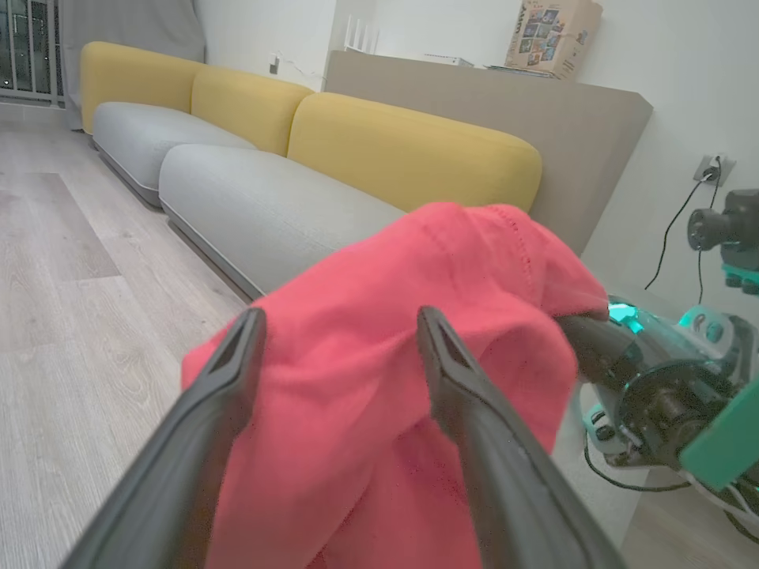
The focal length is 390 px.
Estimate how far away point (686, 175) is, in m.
1.212
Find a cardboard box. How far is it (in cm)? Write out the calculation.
Location: (553, 35)
Edges: (515, 23), (587, 46)
Size in pixels = √((587 - 515)² + (46 - 23)²) = 76 px
True size ≈ 28.7 cm
Distance from the camera = focal length × true size / size in pixels = 390 × 28.7 / 76 = 147.3 cm
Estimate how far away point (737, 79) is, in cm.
110.0
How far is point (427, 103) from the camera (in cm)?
162.8
